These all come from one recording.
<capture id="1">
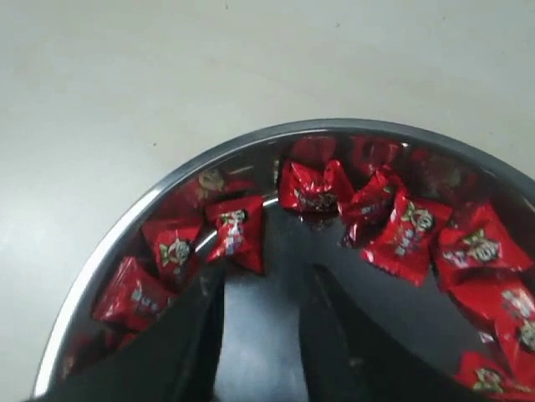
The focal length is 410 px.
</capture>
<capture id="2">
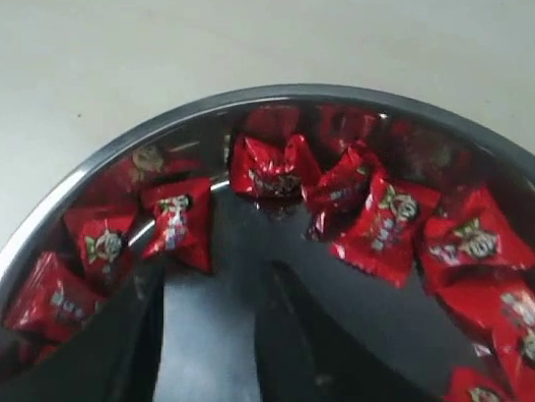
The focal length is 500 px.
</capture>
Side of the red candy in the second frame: right.
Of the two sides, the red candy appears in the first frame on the right.
